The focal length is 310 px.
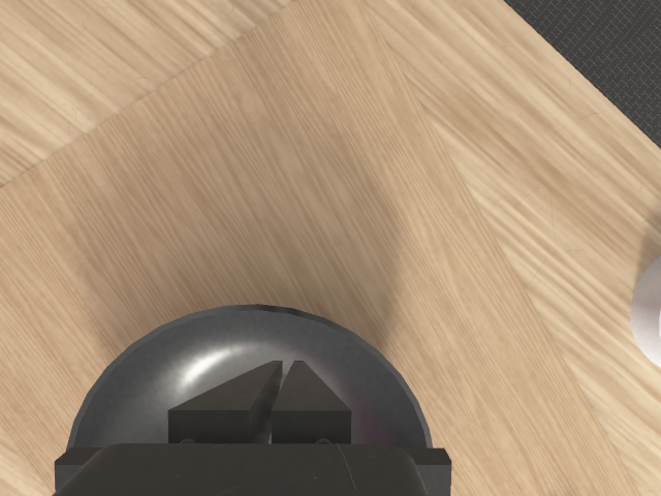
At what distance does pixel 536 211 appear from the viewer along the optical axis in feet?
0.65

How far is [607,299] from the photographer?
20.6cm

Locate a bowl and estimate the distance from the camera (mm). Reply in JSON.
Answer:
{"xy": [232, 351], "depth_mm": 191}

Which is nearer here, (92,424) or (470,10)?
(92,424)

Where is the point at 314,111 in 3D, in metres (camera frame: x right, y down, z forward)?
(-0.010, -0.082, 0.189)

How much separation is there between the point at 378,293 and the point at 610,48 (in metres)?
1.51

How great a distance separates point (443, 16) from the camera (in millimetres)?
187

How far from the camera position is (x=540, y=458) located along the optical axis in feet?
0.70

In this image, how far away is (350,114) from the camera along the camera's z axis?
19.0 cm

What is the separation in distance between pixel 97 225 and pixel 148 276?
0.04 meters

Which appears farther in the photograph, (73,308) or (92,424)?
(73,308)

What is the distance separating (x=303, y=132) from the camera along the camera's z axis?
189mm

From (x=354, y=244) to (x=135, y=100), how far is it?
15.6 centimetres

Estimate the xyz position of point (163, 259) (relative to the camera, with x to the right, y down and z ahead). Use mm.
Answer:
(-103, 7, 193)

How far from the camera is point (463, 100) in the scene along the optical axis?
192 millimetres

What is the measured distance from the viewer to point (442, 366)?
0.20 m

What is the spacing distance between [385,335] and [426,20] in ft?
0.64
